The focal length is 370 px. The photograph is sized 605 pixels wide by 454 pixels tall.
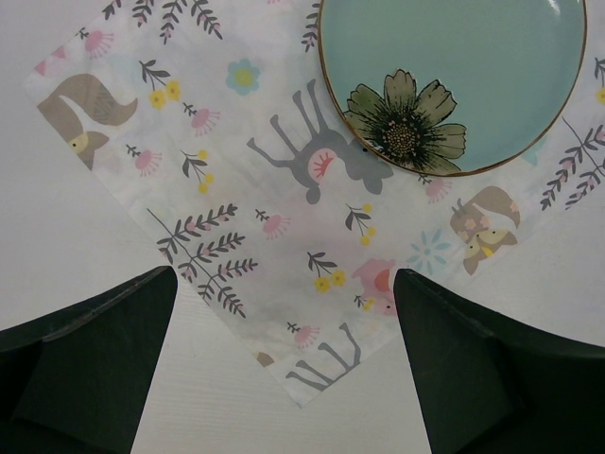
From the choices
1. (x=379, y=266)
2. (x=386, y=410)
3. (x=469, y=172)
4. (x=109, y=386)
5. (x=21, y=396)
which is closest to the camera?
(x=21, y=396)

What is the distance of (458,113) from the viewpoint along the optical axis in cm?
28.7

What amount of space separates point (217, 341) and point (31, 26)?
0.285 metres

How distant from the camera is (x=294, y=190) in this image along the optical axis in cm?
29.8

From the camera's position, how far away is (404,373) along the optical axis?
0.331 metres

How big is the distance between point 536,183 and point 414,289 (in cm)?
24.6

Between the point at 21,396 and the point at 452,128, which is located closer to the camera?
the point at 21,396

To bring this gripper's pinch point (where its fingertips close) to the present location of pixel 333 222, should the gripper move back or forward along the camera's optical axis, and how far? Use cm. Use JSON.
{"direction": "forward", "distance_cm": 15.4}

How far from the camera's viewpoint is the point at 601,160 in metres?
0.303

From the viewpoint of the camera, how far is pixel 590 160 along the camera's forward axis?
303mm

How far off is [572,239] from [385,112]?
0.651 ft

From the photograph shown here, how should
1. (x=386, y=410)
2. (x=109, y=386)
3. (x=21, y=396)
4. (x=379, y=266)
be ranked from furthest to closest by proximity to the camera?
1. (x=386, y=410)
2. (x=379, y=266)
3. (x=109, y=386)
4. (x=21, y=396)

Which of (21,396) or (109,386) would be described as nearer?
(21,396)

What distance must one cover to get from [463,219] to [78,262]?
1.061 ft

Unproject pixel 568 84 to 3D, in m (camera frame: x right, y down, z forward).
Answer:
(0.203, -0.111, 0.274)

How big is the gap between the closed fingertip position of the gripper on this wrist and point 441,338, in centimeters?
6.7

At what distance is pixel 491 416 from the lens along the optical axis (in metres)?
0.076

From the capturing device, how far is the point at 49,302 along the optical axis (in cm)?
31.1

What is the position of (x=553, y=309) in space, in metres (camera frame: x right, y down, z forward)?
(0.227, 0.068, 0.325)

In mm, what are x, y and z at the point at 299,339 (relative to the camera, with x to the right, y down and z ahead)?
(0, 92, 322)

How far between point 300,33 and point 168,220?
0.179 meters

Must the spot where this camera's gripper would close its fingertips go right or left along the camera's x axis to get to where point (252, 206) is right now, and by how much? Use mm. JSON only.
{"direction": "left", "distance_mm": 32}

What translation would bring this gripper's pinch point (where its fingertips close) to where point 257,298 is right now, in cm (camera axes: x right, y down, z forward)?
(-2.9, 3.9, 16.4)

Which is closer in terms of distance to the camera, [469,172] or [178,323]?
[469,172]

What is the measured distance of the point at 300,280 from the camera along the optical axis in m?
0.311

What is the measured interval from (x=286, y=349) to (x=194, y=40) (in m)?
0.261

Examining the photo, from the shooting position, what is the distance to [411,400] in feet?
1.104
